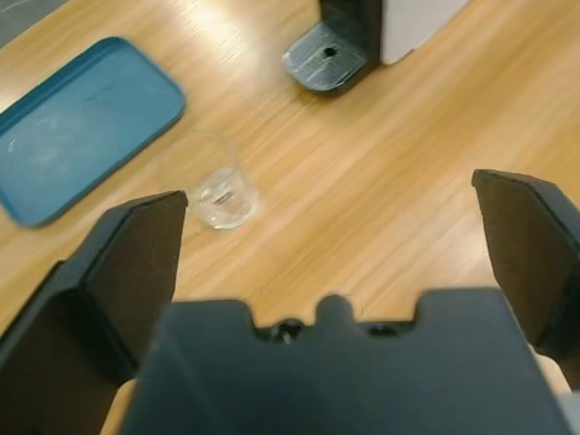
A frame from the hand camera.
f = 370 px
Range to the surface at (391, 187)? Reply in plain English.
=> About 0.390 m.
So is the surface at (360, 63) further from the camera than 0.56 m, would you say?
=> No
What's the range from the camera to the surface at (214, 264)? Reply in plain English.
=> The depth is 0.395 m.
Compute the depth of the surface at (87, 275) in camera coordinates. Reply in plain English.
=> It's 0.079 m away.
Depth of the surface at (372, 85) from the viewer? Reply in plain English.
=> Its depth is about 0.438 m.
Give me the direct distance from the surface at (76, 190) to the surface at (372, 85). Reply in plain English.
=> Roughly 0.360 m in a straight line.
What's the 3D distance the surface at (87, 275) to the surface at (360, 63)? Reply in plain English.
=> About 0.407 m.
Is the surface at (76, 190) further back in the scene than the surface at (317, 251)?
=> Yes
